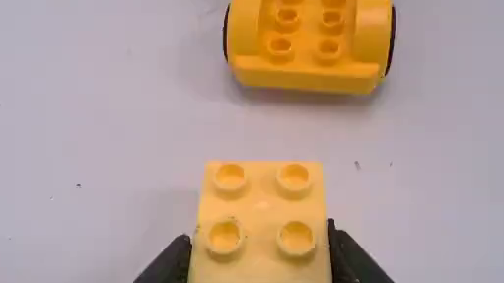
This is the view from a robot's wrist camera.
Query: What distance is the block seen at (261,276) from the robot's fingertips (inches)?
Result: 0.4 in in a straight line.
